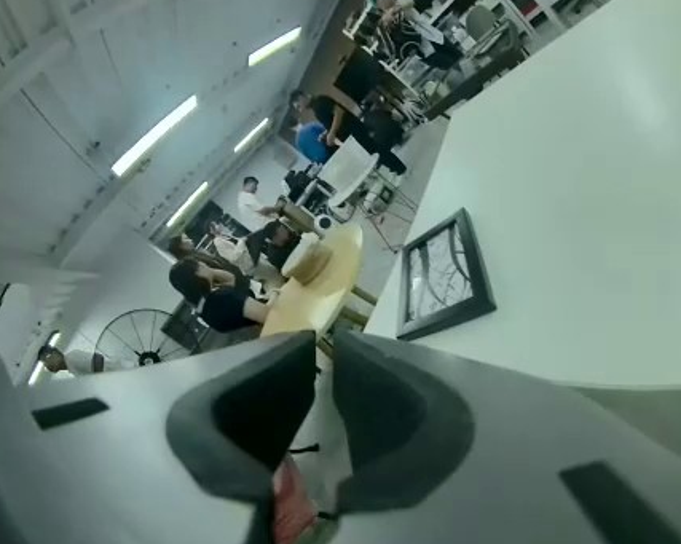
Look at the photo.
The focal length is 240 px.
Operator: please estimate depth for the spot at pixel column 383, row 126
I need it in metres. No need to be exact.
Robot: around 3.25 metres
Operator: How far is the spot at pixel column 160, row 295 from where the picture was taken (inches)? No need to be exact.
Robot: around 142 inches
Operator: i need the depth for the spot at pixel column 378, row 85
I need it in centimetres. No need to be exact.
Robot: around 357 centimetres
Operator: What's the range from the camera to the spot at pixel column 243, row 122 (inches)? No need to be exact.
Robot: around 171 inches
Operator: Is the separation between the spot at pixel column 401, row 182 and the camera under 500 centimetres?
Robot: yes
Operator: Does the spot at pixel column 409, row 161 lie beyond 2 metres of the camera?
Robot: yes
